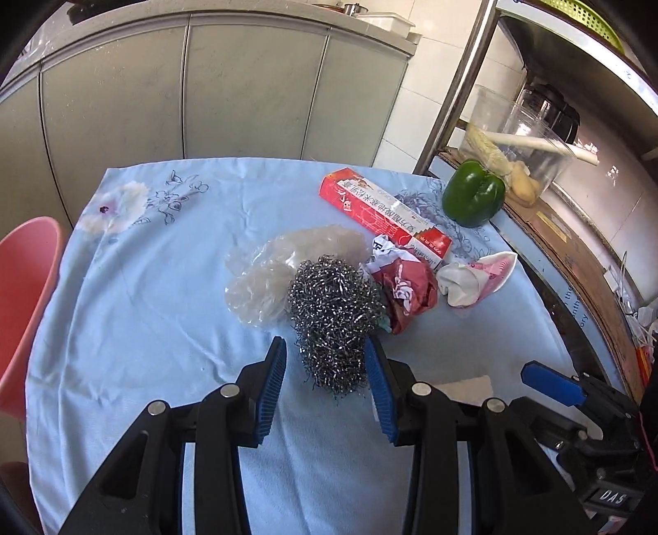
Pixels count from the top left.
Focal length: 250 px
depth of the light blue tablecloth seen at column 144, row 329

About 128 mm.

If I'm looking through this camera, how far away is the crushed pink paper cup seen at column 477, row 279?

About 172 mm.

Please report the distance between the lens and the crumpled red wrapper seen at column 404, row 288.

About 130 mm.

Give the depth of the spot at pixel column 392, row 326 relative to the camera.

About 150 mm.

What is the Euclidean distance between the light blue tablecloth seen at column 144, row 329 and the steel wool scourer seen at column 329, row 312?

About 119 mm.

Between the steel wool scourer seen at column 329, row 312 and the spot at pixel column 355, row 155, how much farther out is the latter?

About 831 mm.

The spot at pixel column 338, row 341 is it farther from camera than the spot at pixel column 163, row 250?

No.

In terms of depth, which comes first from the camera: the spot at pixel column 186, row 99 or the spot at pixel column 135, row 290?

The spot at pixel column 135, row 290.

